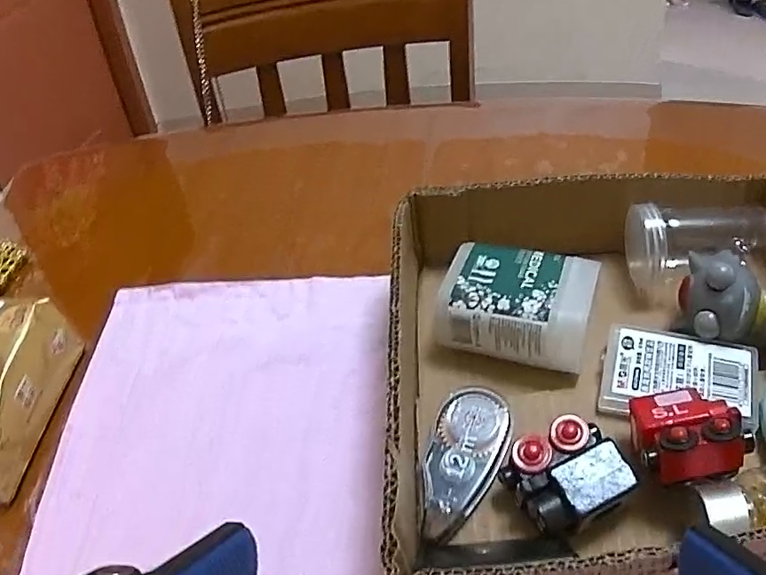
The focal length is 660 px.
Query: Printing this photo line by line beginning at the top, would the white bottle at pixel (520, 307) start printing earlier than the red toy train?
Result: yes
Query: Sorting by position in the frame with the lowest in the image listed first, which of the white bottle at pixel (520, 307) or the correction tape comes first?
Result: the correction tape
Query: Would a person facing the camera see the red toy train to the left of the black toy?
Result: yes
